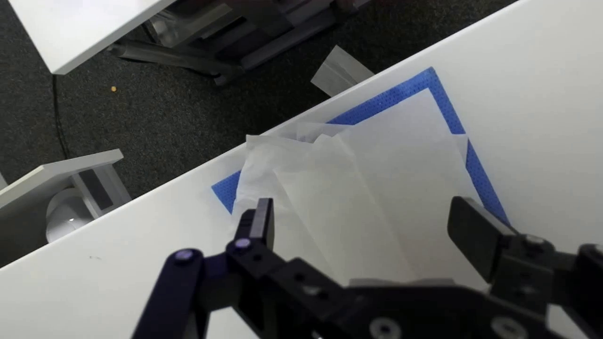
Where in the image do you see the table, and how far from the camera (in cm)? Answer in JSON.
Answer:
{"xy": [546, 118], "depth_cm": 28.3}

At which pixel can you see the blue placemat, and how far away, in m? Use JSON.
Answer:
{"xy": [478, 176], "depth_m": 0.297}

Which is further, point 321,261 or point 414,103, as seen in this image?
point 321,261

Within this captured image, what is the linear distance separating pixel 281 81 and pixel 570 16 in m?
1.00

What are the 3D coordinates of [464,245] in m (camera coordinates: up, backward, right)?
(-0.034, -0.145, 0.076)

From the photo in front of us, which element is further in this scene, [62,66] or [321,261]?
[62,66]

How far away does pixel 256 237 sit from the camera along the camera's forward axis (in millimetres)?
125

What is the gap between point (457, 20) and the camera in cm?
106.0

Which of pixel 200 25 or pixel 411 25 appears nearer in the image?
pixel 200 25

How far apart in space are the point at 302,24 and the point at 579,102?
0.94 meters

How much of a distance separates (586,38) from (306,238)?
30.0 cm

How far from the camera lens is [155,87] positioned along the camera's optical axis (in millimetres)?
1304

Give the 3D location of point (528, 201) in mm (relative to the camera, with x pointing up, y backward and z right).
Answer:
(-30, -299, 215)

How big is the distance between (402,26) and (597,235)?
3.183 ft

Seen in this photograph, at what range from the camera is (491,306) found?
75mm

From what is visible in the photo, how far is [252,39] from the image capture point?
110.0 centimetres

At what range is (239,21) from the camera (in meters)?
1.09

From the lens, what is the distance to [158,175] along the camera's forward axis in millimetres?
1386

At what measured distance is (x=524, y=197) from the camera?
0.981 ft
